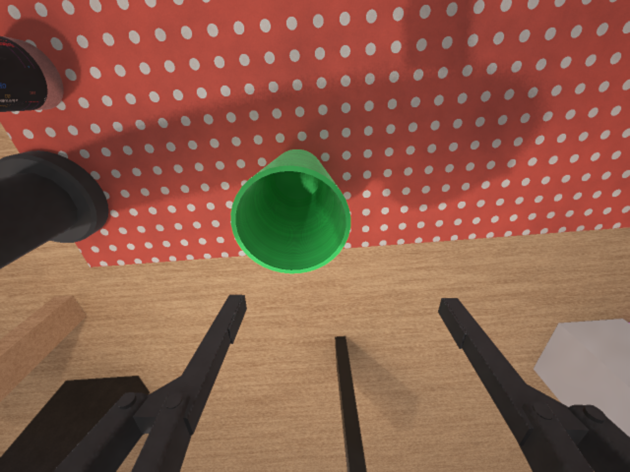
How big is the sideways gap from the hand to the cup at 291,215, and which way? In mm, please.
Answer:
38 mm left.
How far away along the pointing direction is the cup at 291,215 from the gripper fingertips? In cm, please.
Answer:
11.3 cm.
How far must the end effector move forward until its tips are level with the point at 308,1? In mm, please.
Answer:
143 mm.
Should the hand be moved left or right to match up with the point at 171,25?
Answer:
Left.
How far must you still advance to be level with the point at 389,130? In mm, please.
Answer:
152 mm.
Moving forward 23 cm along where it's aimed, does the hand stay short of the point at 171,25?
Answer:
No.
